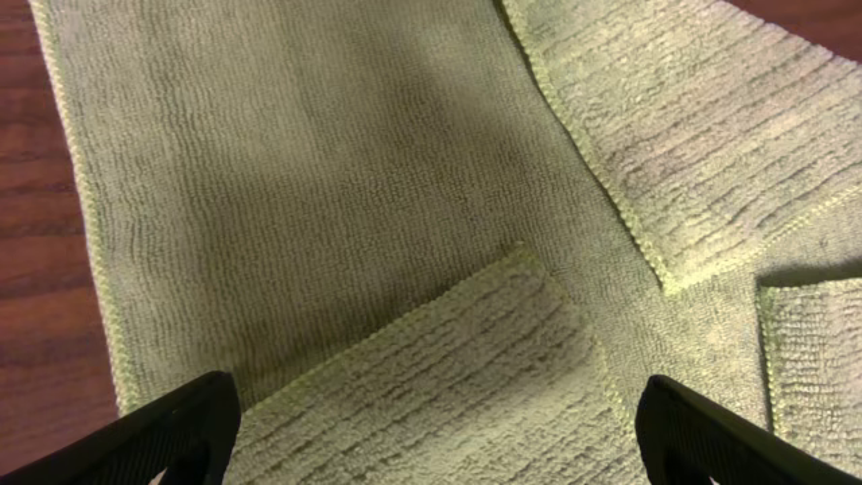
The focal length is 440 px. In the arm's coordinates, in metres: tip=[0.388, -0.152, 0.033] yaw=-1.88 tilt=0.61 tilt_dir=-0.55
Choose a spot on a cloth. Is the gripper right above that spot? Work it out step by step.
Cloth: pixel (810, 314)
Going straight down, the gripper lands at: (411, 369)
Error right in the image ≈ 0.141 m
Error up in the image ≈ 0.017 m
Image right, in the arm's axes = (cos(yaw), sin(yaw)) = (cos(-1.88), sin(-1.88)) = (-0.304, -0.953)
Image up, in the arm's axes = (-sin(yaw), cos(yaw)) = (0.953, -0.304)
Move = error right × image right + error up × image up = 0.141 × (-0.304, -0.953) + 0.017 × (0.953, -0.304) = (-0.027, -0.140) m
Target = tip + move = (0.388, -0.152) + (-0.027, -0.140) = (0.361, -0.292) m
Distance to move = √((-0.027)² + (-0.140)²) = 0.143 m
Lined up (within 0.02 m)? 0.143 ≥ 0.02, so no
